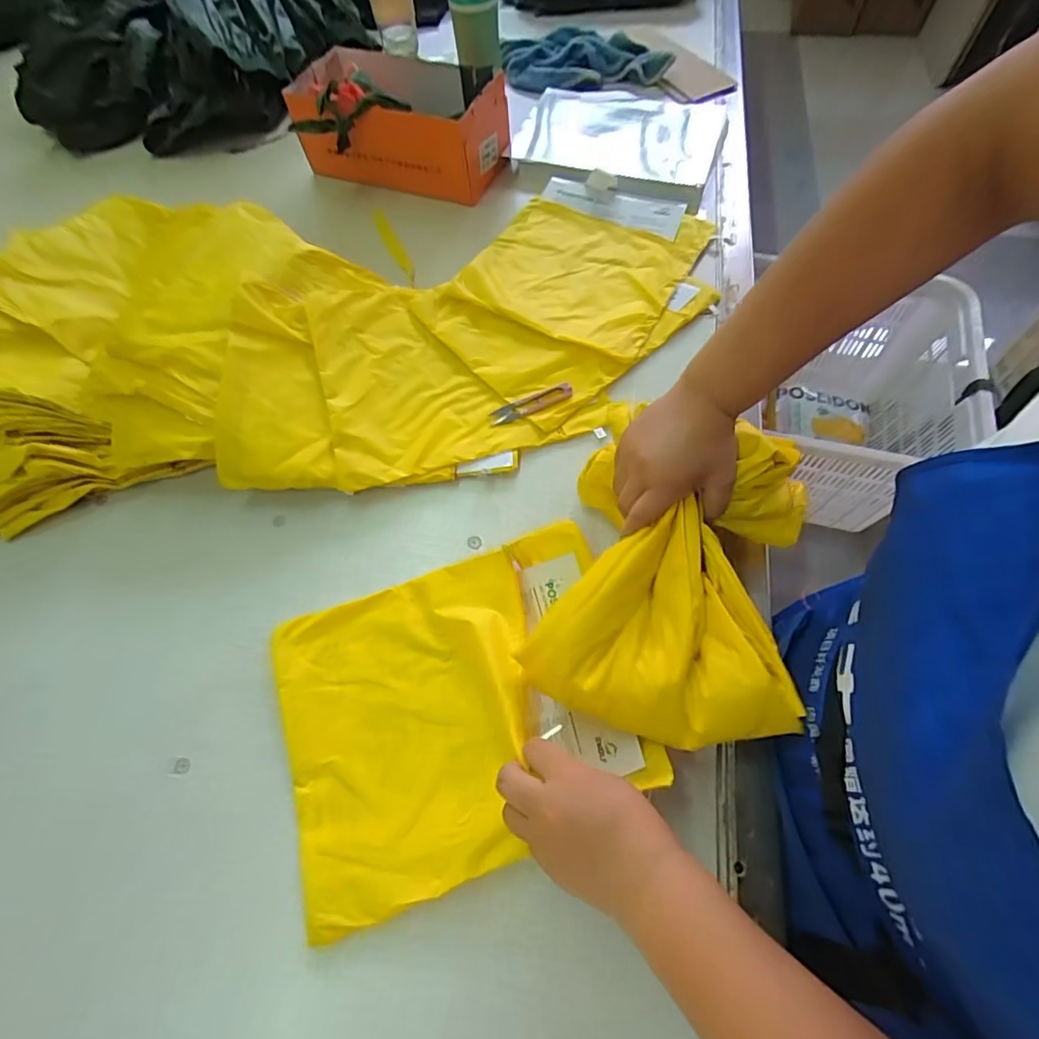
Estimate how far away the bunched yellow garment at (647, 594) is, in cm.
43.0
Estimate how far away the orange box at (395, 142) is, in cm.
79.4
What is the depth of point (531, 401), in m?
0.60
